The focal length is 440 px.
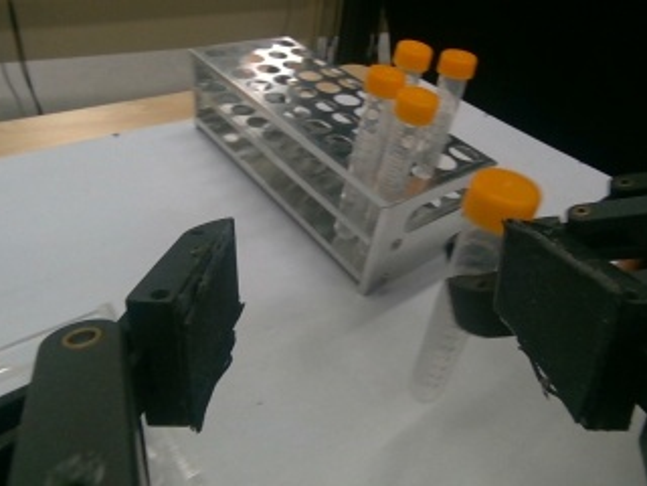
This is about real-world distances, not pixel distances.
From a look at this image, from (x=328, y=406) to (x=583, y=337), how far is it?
0.17 metres

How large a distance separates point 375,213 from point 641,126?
91.1 centimetres

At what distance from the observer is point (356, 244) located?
0.28 meters

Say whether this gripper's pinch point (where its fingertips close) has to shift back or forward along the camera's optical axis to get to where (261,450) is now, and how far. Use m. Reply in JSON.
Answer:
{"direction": "forward", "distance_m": 0.090}

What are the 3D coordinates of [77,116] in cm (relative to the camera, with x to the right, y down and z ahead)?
(-24.5, -12.6, 43.5)

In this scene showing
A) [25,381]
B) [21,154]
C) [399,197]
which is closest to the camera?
[25,381]

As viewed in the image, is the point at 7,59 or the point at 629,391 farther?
the point at 7,59

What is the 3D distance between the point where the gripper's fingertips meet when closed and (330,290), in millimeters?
173

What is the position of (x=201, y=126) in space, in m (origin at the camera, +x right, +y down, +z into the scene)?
(-0.111, -0.106, 0.399)

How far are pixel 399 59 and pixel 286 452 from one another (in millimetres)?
221

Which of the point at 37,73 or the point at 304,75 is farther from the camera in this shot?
the point at 37,73

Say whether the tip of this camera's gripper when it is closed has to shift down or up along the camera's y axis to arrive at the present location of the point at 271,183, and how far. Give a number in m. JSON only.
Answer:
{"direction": "up", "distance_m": 0.048}

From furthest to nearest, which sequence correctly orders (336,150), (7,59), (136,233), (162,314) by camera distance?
1. (7,59)
2. (136,233)
3. (336,150)
4. (162,314)

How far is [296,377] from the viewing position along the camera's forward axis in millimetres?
232

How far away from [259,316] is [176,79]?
211.8cm

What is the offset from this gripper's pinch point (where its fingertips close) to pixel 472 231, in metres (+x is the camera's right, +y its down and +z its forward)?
(0.039, -0.006, 0.033)

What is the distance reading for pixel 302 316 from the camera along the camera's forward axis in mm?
263

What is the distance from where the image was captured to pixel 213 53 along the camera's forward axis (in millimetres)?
364

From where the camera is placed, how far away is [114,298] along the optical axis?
25.4 centimetres

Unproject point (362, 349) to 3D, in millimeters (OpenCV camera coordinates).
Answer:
(23, 61, 252)

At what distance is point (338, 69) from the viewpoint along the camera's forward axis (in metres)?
0.37

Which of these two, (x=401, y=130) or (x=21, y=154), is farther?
(x=21, y=154)

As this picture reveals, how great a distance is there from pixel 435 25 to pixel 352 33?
29.2cm

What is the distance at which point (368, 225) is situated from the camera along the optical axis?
25.5cm

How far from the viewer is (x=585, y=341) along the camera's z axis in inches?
2.98

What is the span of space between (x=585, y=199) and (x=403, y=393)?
11.63 inches

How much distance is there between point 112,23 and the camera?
1.34 meters
